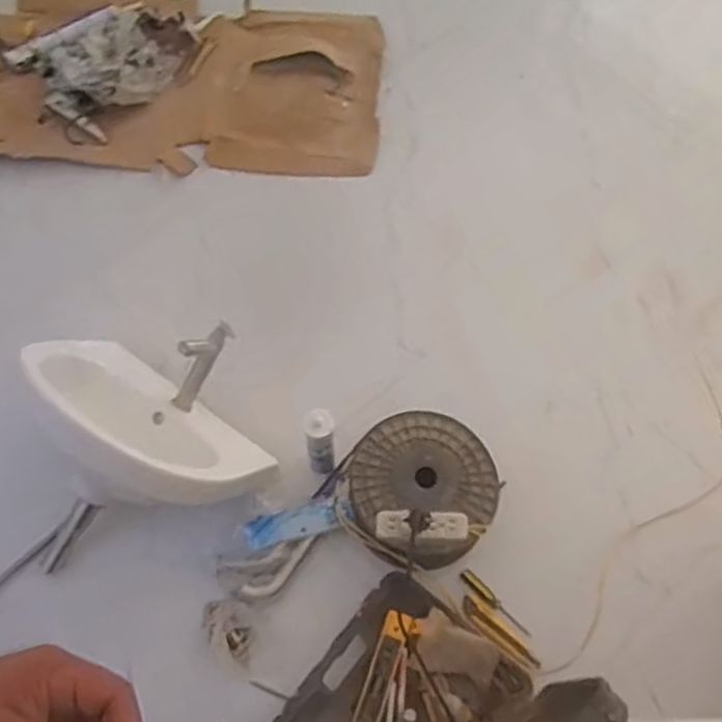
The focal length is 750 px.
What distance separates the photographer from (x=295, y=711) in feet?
3.923

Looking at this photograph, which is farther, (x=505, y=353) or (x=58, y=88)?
(x=58, y=88)

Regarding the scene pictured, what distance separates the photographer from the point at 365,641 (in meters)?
1.218

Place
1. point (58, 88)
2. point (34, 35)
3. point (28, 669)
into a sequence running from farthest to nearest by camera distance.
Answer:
1. point (34, 35)
2. point (58, 88)
3. point (28, 669)

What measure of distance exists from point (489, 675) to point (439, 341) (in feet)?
2.172

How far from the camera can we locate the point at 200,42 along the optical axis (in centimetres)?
193.6

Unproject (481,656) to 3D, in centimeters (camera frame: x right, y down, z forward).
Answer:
(19.5, 47.7, 120.7)

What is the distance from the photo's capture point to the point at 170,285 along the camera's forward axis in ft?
5.783

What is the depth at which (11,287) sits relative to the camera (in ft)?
5.789

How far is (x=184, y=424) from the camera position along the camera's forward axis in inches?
53.66

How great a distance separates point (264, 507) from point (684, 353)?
0.904 meters

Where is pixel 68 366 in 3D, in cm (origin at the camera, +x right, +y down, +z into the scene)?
(-50.7, 1.0, 129.6)

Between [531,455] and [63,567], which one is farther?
[531,455]

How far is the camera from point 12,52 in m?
1.951

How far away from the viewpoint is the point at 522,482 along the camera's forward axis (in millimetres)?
1491

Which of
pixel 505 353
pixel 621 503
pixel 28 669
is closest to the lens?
pixel 28 669

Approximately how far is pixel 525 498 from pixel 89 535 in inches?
32.33

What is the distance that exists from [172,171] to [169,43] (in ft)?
1.413

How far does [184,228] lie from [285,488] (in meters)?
0.700

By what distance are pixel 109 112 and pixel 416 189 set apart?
79.1 centimetres

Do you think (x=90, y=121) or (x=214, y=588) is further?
(x=90, y=121)

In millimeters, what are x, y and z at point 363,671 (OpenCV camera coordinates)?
(4, 500, 1201)

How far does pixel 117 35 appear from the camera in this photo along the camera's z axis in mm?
1936
